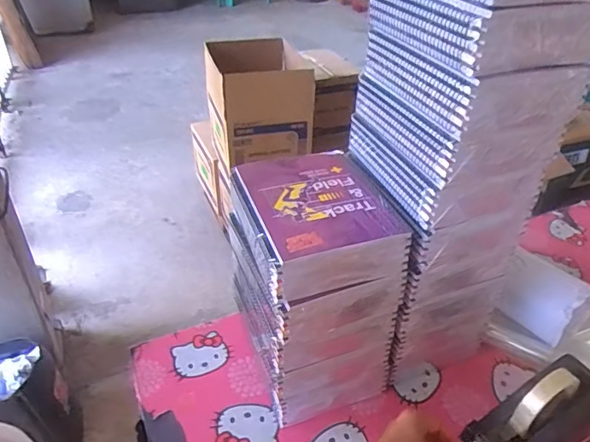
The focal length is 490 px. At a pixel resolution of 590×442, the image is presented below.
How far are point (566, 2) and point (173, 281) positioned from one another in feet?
6.67

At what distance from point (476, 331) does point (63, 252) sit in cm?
219.3

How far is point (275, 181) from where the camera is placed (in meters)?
0.60

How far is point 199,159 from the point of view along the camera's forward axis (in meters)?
2.55

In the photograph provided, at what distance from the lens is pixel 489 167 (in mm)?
510

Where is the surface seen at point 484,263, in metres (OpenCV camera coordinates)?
(0.241, 0.054, 0.609)

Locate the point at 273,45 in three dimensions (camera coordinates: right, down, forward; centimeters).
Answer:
(-9.9, -81.7, 224.6)

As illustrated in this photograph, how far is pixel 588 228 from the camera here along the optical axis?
102.7cm

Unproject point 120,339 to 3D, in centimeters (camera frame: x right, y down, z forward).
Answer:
(-69.0, 46.9, 197.8)

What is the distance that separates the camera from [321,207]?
55.1 centimetres

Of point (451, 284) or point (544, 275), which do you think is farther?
point (544, 275)

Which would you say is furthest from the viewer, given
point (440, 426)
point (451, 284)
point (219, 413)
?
point (219, 413)

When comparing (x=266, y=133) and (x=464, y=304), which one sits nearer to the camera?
(x=464, y=304)

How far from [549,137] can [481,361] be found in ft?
1.22

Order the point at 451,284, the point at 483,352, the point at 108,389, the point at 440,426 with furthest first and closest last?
the point at 108,389 > the point at 483,352 > the point at 451,284 > the point at 440,426

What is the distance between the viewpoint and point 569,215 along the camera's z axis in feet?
3.46

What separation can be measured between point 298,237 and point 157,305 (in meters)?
1.75

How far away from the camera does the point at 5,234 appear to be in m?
1.39

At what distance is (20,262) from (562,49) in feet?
5.01

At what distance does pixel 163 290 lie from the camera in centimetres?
217.7

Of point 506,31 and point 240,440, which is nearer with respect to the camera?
point 506,31

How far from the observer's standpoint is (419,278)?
0.57 m

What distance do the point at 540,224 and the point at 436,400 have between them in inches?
21.53
